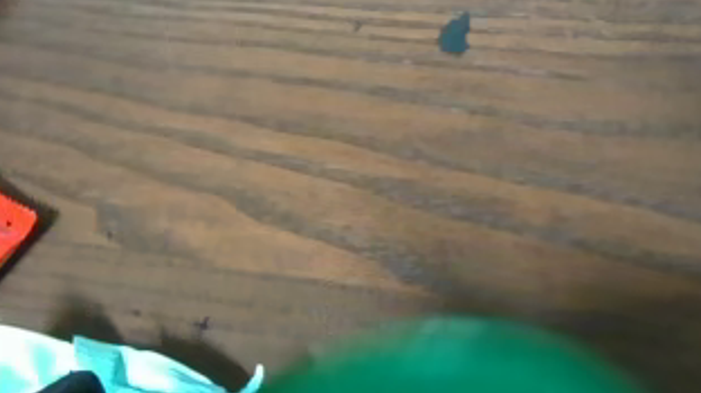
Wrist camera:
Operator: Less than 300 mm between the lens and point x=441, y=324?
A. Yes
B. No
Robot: A
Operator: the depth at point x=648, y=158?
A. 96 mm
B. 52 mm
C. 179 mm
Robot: C
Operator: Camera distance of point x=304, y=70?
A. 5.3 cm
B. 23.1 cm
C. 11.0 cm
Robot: B
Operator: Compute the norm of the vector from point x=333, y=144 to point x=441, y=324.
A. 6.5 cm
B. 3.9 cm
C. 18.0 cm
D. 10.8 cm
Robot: A
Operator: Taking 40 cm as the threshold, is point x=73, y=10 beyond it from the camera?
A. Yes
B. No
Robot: B
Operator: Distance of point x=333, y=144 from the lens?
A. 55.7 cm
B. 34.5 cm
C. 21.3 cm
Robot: C
